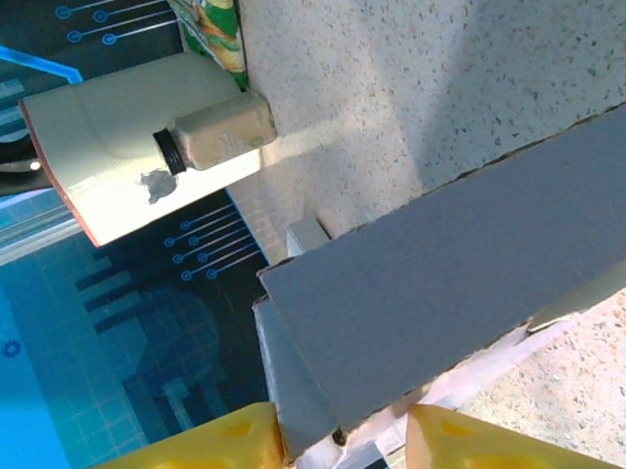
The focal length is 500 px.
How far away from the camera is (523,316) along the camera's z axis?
0.089m

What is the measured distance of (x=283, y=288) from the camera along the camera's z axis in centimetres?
9.1

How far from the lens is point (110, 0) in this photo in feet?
2.078

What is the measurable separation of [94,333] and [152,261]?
5.96 inches

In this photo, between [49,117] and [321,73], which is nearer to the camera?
[321,73]

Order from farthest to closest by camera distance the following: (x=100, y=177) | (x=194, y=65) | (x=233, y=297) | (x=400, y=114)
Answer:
1. (x=233, y=297)
2. (x=194, y=65)
3. (x=100, y=177)
4. (x=400, y=114)

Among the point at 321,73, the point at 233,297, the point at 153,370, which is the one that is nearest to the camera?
the point at 321,73

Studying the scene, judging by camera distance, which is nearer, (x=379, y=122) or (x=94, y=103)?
(x=379, y=122)

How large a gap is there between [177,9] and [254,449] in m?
0.489

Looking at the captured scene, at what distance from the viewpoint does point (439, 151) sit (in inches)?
9.96

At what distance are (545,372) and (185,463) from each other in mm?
232

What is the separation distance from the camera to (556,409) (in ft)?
0.846

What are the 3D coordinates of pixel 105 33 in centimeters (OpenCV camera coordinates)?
(-26.9, -26.1, 66.5)

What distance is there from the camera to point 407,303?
0.089 m

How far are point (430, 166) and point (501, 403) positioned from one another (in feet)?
0.535

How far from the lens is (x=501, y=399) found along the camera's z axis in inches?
12.21

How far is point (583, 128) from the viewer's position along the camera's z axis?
113 millimetres

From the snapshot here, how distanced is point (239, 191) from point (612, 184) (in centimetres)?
73.3

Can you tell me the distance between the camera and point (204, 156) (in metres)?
0.458

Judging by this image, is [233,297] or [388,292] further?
[233,297]

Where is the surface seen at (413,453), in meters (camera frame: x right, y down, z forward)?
(0.018, 0.038, 0.085)

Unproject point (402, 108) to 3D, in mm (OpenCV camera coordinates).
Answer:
(48, -68, 268)

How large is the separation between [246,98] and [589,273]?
417mm
